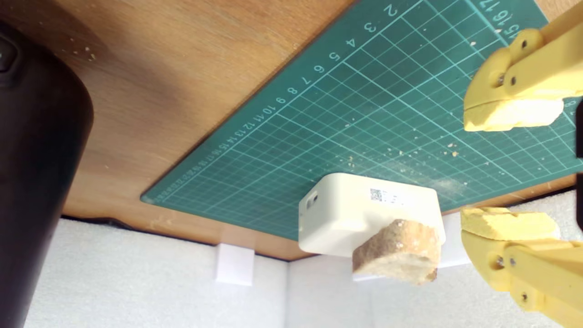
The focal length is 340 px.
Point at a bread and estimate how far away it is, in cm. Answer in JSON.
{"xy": [398, 252], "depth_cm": 30.6}
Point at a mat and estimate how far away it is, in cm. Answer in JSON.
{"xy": [319, 114], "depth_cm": 26.9}
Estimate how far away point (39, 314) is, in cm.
44.1
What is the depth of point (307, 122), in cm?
28.0
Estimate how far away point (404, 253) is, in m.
0.309
